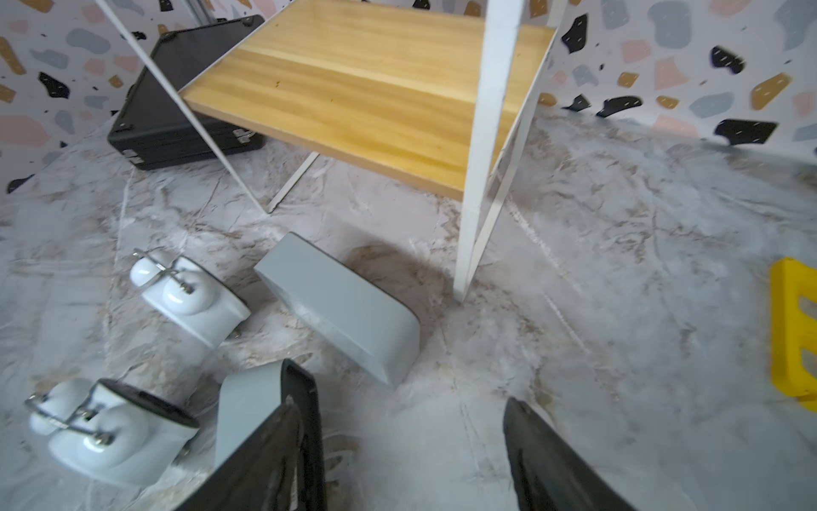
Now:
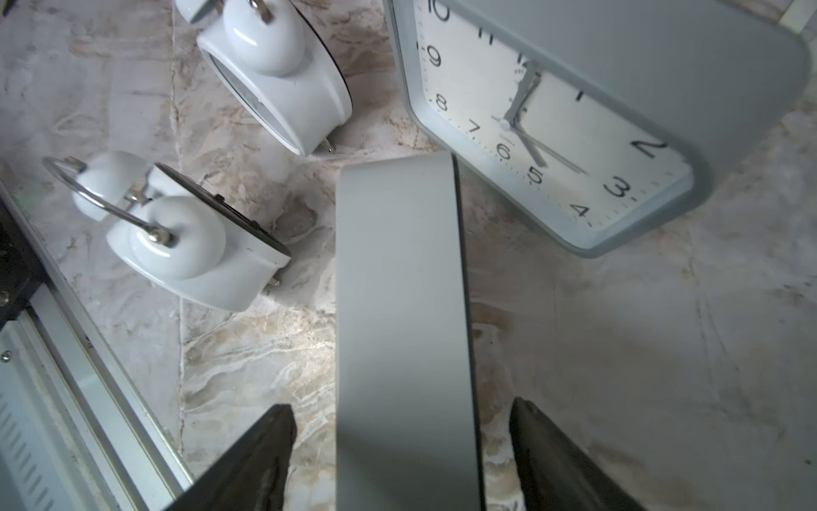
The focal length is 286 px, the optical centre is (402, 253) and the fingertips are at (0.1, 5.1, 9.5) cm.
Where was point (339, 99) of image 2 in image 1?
[238, 311]
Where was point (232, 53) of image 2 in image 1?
[166, 306]
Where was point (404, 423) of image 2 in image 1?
out of view
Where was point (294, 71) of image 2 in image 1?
[207, 307]
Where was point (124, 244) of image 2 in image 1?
[67, 450]
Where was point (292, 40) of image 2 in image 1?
[206, 295]
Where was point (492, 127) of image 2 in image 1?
[330, 324]
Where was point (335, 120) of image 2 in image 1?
[238, 321]
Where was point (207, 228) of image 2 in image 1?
[135, 425]
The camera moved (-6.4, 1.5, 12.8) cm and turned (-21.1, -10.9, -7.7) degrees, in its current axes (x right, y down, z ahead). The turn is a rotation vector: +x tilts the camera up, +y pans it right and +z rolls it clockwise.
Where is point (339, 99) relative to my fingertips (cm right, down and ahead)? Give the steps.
In image 1: (238, 311)
Lens distortion: small, but non-square pixels can throw off triangulation
Depth ~ 17.8 cm
Right of the camera ~ -4.0 cm
Down from the camera ~ -8.9 cm
From the fingertips = (right, down, depth) - fingertips = (-4.0, -8.9, 17.8) - (0.1, 5.1, 9.5) = (-4.1, -14.0, 8.3) cm
Would closing now pinch that exact spot? no
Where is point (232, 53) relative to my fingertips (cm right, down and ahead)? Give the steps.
In image 1: (166, 306)
Lens distortion: small, but non-square pixels can throw off triangulation
Depth ~ 14.2 cm
Right of the camera ~ -8.5 cm
Down from the camera ~ -9.3 cm
From the fingertips = (right, down, depth) - fingertips = (-8.5, -9.3, 14.2) - (0.1, 5.1, 9.5) = (-8.6, -14.4, 4.7) cm
Would closing now pinch that exact spot? no
